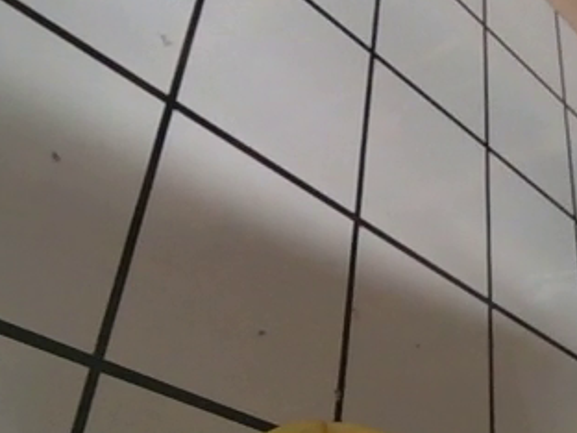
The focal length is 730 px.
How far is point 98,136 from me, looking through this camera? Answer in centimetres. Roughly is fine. About 24 cm
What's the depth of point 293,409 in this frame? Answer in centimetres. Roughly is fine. About 26 cm
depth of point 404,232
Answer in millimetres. About 342 mm
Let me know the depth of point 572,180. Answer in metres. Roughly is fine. About 0.49 m
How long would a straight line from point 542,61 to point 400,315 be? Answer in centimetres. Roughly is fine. About 29 cm
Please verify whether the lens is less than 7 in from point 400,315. No
